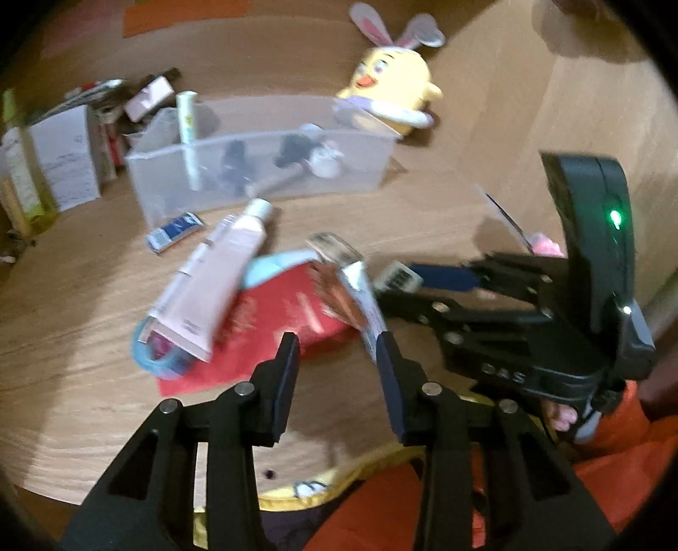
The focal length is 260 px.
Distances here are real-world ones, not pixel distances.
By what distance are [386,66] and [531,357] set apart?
1.390 feet

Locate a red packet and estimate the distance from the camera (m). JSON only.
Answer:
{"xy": [288, 314], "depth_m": 0.144}

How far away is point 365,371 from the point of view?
152mm

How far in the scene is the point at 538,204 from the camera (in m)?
0.275

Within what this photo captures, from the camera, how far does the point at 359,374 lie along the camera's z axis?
0.150 metres

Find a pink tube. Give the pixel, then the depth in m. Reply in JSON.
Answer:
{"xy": [212, 280], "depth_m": 0.147}

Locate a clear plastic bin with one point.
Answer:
(373, 170)

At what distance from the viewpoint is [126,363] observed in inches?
4.78

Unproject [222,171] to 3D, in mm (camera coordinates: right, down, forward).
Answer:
(-101, -89, 198)

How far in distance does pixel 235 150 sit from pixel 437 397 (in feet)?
0.712

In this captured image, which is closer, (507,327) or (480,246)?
(507,327)

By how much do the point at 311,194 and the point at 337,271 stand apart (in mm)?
119

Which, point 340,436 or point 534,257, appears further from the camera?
point 534,257

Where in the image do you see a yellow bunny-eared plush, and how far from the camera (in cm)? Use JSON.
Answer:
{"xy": [394, 93], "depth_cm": 32.2}

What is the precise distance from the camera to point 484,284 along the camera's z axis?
16.7 cm

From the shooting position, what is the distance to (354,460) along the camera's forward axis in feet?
0.378

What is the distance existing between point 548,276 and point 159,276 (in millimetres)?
279

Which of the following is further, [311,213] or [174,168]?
[311,213]

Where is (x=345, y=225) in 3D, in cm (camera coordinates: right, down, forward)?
(0.6, -4.5, 24.0)

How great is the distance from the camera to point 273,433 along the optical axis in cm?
6.3

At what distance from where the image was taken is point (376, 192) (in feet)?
0.949
